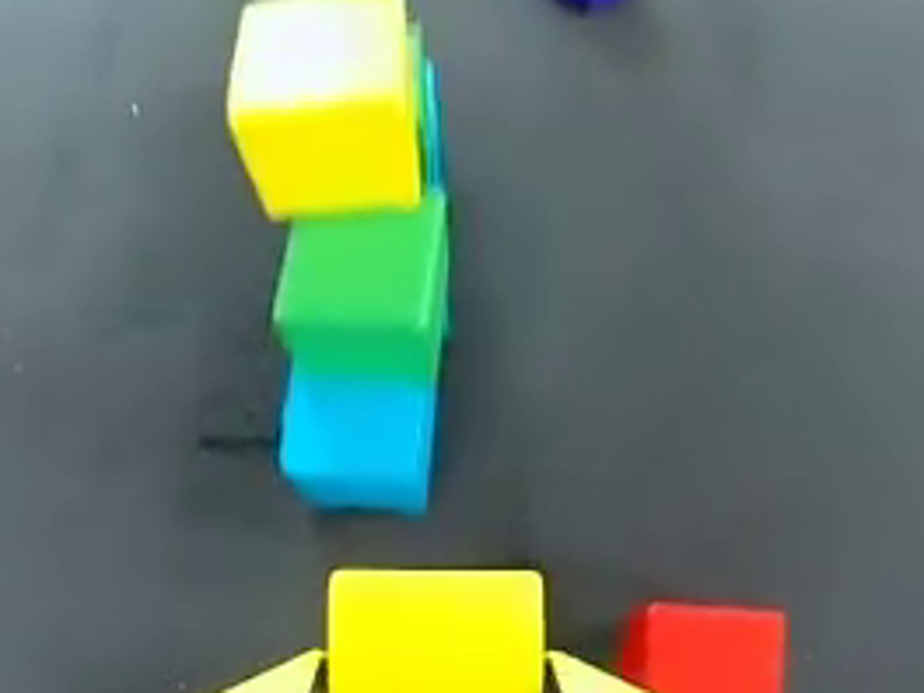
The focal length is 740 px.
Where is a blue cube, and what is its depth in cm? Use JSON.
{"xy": [355, 435], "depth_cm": 15.7}
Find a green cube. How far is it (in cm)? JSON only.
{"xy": [365, 278], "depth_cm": 13.6}
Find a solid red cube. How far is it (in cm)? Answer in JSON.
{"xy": [715, 663], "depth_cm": 13.9}
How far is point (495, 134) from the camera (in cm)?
22.3
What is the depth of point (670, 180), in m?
0.213
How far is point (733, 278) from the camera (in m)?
0.200
